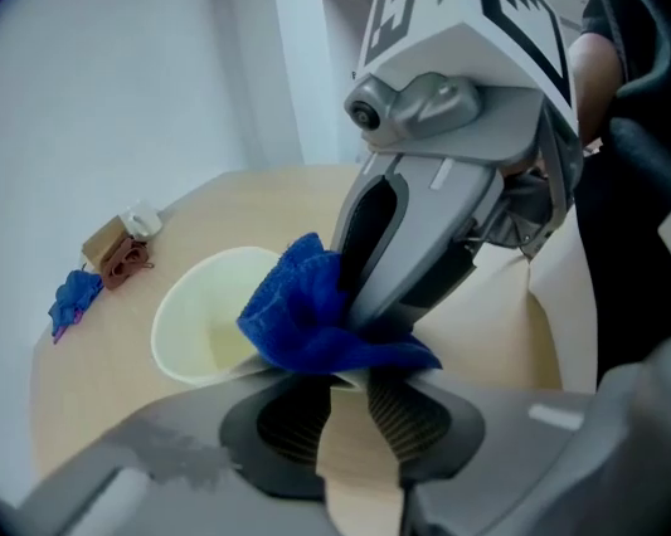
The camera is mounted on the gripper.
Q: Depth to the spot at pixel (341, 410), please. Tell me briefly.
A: Close to 12.5 centimeters.
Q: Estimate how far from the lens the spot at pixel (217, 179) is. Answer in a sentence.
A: The depth is 66.9 centimeters.
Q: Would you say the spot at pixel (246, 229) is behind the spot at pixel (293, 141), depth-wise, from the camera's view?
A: Nope.
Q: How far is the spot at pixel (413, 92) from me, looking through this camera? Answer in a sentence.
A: Its depth is about 6.8 centimeters.
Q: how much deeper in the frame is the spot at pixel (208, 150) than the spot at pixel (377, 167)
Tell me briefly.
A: Something like 52.1 centimeters.
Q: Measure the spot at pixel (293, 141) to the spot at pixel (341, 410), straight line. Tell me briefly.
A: Close to 105.6 centimeters.
